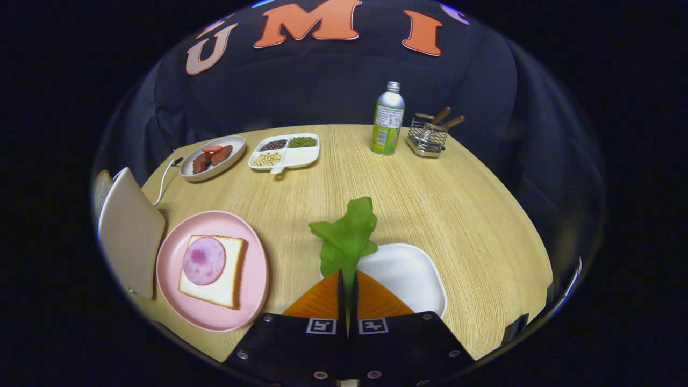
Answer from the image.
[request] Verify: the point at (242,267) has smaller depth from the camera than the point at (332,151).
[reply] yes
[request] Next, the distance between the point at (242,281) and the point at (317,191). Roughly is fine.
[reply] approx 8 inches
[request] Camera-to-point at (480,241) range? Roughly is fine.
[reply] 9 inches or so.
[request] What distance separates the point at (313,167) from the camera? Roughly is fine.
[reply] 14 inches, roughly.
[request] Range to the point at (242,281)? Roughly is fine.
[reply] Roughly 7 inches from the viewpoint.
[request] Roughly how far is the point at (242,267) from the point at (427,193) in the actual scene? Roughly is fine.
[reply] Just about 13 inches.
[request] Depth reading at the point at (427,193)? Roughly is fine.
[reply] I'd say 12 inches.
